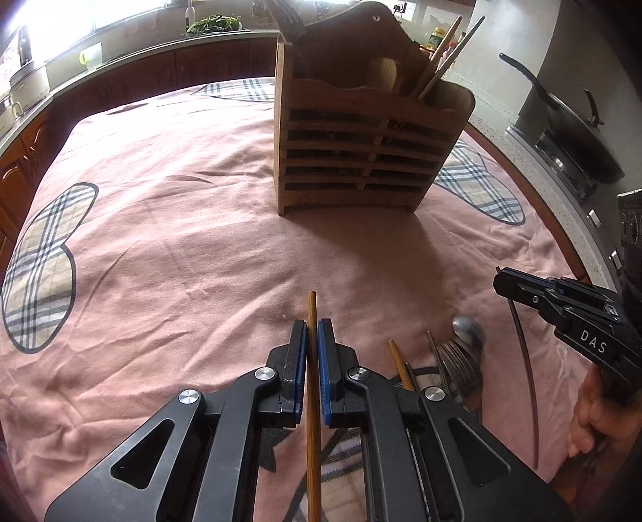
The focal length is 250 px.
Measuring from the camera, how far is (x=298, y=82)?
0.114 m

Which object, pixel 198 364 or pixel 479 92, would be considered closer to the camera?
pixel 198 364

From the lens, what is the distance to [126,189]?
0.657ft

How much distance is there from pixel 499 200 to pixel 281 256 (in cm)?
32.5

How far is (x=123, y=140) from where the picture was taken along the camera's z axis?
25.2 centimetres

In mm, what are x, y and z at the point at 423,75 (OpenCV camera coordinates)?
(101, -166, 154)

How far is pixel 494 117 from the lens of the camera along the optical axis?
1.440 feet

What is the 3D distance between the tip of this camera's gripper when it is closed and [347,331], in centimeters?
4.0

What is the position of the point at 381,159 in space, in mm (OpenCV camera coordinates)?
(56, -81, 175)

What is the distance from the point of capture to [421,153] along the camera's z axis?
172mm

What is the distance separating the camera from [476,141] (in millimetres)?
413

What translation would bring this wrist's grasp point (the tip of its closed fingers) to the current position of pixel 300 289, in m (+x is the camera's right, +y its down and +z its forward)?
(-0.005, -0.017, 0.041)

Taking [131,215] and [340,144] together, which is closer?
[340,144]

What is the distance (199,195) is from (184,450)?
0.210 m

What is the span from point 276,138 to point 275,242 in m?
0.080

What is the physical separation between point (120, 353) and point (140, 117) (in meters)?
0.386

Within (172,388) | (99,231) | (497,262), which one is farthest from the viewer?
(497,262)

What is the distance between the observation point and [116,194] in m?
0.195

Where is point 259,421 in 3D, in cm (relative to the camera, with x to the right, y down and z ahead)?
(-1.4, 4.6, 6.1)

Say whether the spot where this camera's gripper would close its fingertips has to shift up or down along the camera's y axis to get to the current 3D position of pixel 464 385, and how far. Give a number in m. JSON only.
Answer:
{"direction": "down", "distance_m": 0.056}

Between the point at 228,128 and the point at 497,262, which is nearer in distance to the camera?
the point at 497,262

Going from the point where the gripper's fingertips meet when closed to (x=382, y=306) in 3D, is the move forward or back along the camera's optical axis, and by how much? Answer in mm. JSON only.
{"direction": "forward", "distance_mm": 41}

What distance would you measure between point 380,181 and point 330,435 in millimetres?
192

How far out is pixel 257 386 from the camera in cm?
6.9

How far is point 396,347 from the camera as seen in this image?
6.10 inches

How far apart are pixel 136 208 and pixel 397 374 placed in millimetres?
258

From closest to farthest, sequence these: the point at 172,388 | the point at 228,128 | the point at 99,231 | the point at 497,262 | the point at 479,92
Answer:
the point at 172,388 → the point at 99,231 → the point at 497,262 → the point at 228,128 → the point at 479,92
